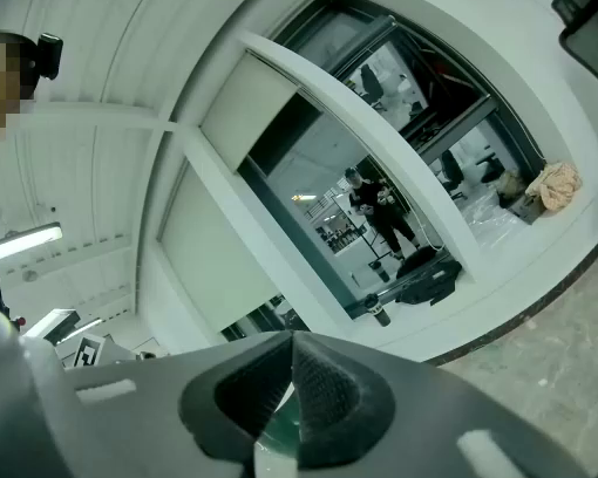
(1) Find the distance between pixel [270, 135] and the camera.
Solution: ~143.4 centimetres.
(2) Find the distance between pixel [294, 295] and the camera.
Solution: ~108.5 centimetres.
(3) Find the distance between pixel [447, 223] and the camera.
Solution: ~61.7 centimetres.
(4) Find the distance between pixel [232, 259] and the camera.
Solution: ~143.9 centimetres.
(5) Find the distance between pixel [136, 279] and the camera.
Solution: ~259.8 centimetres.
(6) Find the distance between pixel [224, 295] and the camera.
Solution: ~162.4 centimetres.
